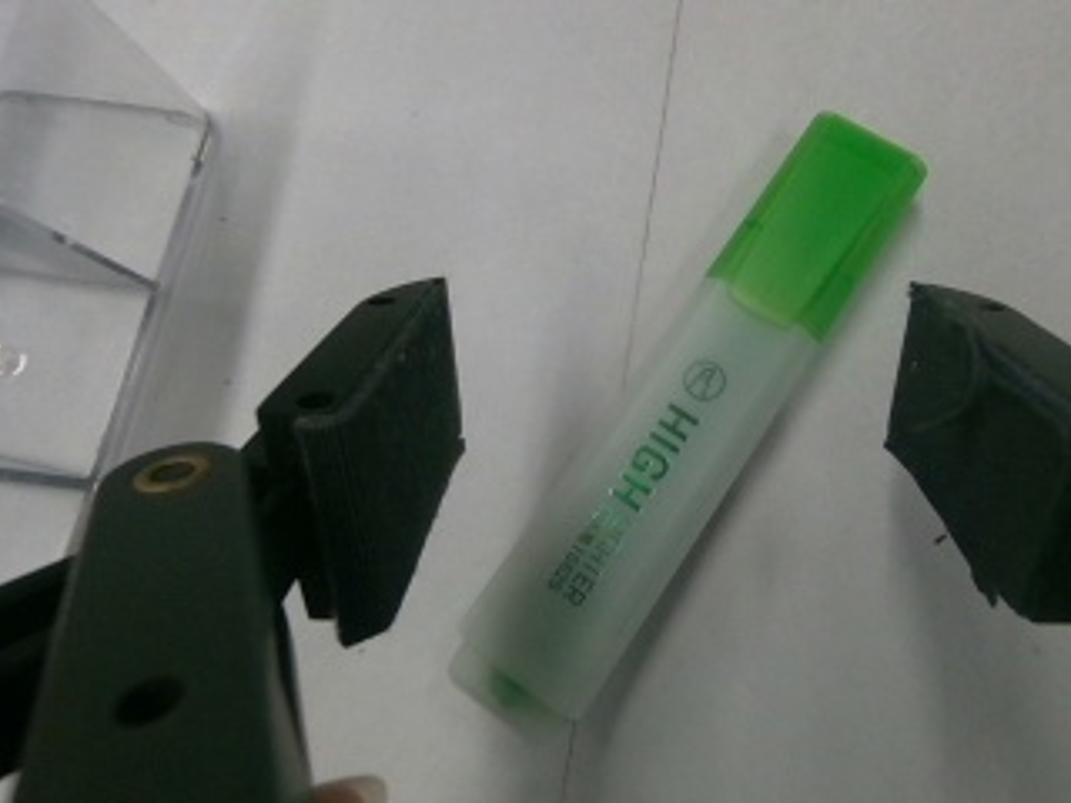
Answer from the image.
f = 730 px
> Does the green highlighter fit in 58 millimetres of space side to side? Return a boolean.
true
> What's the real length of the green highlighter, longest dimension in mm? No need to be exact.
~119 millimetres
